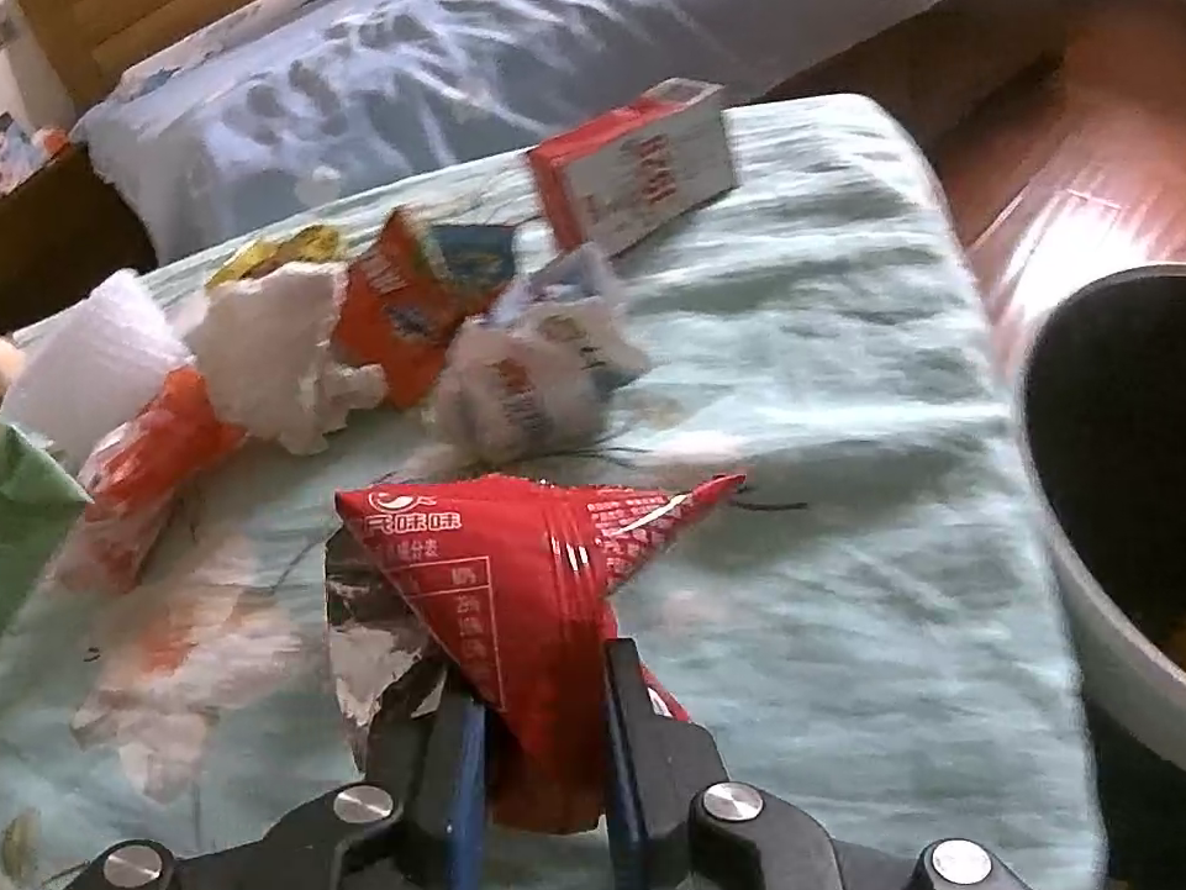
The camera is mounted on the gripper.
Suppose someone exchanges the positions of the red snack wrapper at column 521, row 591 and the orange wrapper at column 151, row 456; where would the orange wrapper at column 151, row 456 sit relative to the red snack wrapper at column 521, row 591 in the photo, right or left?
Right
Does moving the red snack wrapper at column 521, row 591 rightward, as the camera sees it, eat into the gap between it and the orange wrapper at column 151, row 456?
No
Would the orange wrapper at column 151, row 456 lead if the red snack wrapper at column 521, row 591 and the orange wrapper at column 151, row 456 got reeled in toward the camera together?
No
